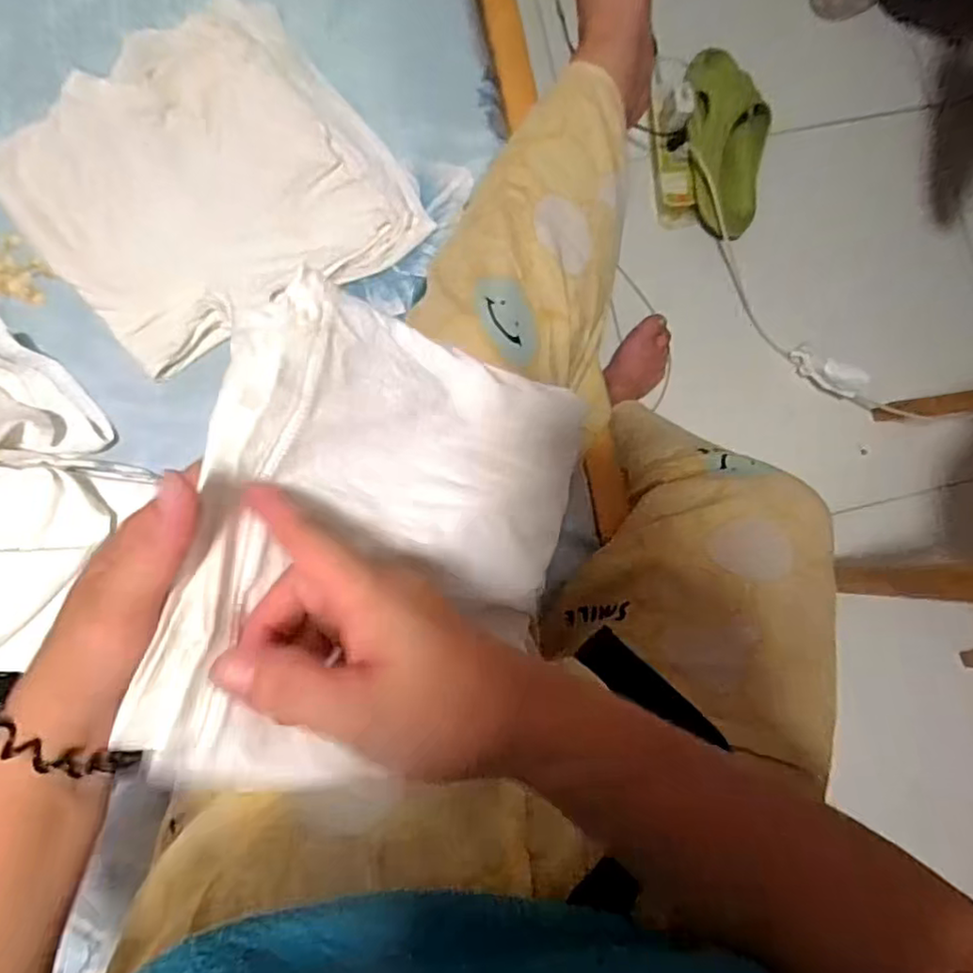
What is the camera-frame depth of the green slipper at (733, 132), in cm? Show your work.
Edges: (724, 50), (732, 240)
Actual size across the view ~ 27.5 cm
Size in pixels = sqrt((732 - 724)**2 + (240 - 50)**2) = 190 px
Focal length ~ 630 px
Distance = focal length * actual size / size in pixels = 630 * 27.5 / 190 = 91.2 cm
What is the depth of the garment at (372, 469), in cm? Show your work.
Edges: (335, 287), (181, 788)
Actual size across the view ~ 26.2 cm
Size in pixels = sqrt((335 - 181)**2 + (788 - 287)**2) = 524 px
Distance = focal length * actual size / size in pixels = 630 * 26.2 / 524 = 31.5 cm
